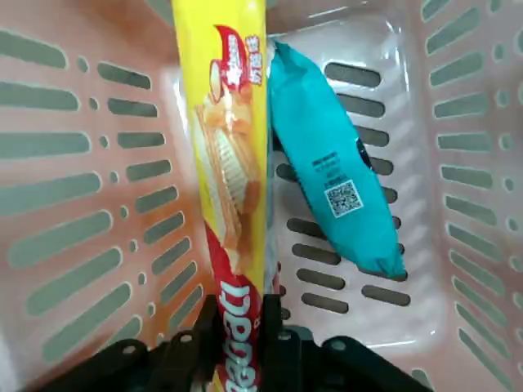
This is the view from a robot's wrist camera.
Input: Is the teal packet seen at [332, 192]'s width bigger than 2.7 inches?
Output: no
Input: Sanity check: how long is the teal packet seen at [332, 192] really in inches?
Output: 4.8
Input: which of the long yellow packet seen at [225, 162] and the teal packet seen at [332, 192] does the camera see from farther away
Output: teal packet
